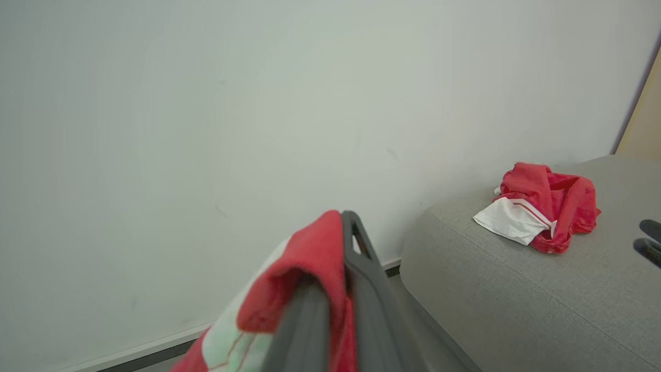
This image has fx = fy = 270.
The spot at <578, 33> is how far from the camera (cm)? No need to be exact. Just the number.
83
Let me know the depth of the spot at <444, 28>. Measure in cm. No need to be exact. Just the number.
62
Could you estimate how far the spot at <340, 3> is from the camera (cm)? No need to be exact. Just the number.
51
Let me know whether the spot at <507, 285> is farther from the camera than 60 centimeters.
No.
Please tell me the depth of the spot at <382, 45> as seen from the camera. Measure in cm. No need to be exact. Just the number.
58
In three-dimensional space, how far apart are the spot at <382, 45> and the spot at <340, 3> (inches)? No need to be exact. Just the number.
5
